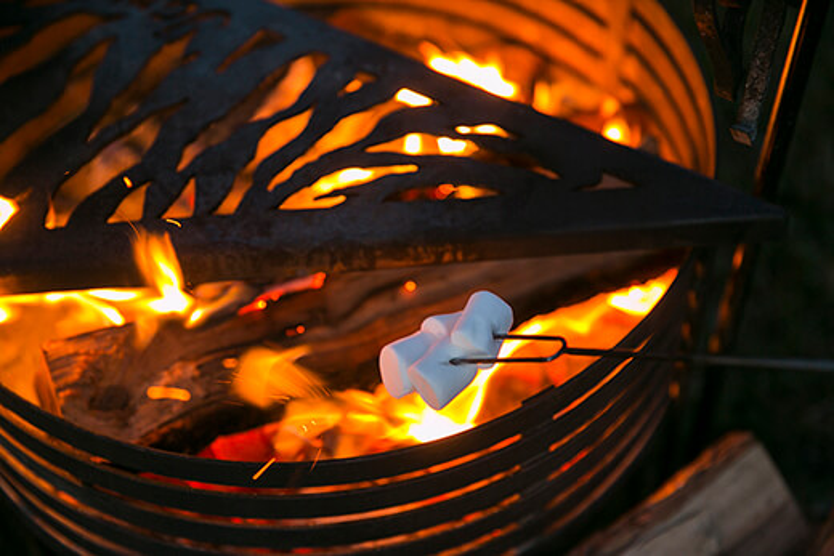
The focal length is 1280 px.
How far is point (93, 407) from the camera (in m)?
0.687
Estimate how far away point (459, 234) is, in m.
0.647
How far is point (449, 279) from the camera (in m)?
0.746
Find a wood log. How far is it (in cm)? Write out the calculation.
Pixel: (327, 326)
Edge pixels: (58, 398), (669, 258)
Apparent span = √((669 − 58)² + (398 − 258)²) = 627 px
Real span ≈ 35.1 cm
Depth = focal length × real span / apparent span = 1280 × 35.1 / 627 = 71.7 cm
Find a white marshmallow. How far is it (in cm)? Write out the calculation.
Pixel: (481, 326)
Edge pixels: (469, 356), (494, 295)
Apparent span = √((494 − 469)² + (356 − 295)²) = 66 px
Real span ≈ 3.1 cm
Depth = focal length × real span / apparent span = 1280 × 3.1 / 66 = 60.1 cm
